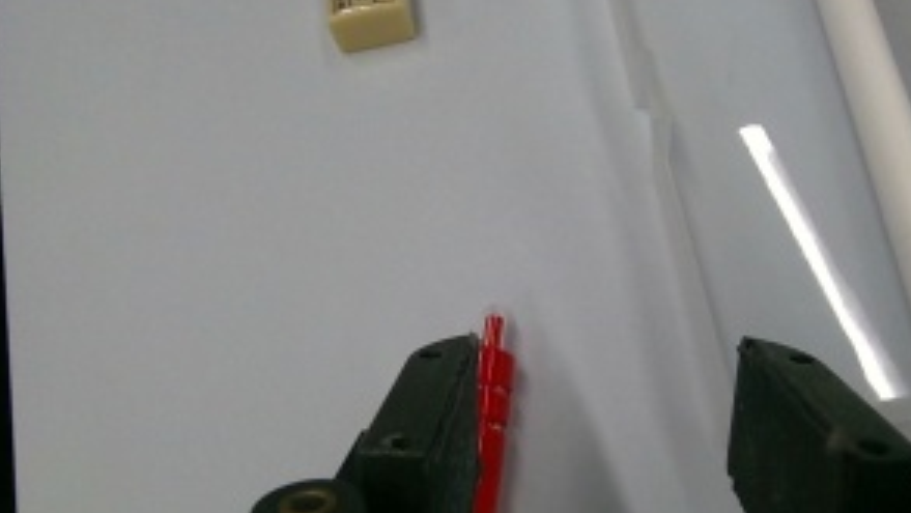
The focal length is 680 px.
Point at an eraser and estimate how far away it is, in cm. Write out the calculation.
Position in the image: (374, 23)
Edge pixels: (331, 9), (411, 9)
Span in the image = 411 − 331 = 80 px
Actual span ≈ 2.3 cm
Distance = focal length × actual span / span in the image = 680 × 2.3 / 80 = 19.5 cm
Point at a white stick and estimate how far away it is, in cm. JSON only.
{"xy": [906, 175], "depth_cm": 14.9}
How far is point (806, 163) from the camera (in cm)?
16.7
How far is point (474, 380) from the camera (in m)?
0.097
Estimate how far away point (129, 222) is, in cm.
18.3
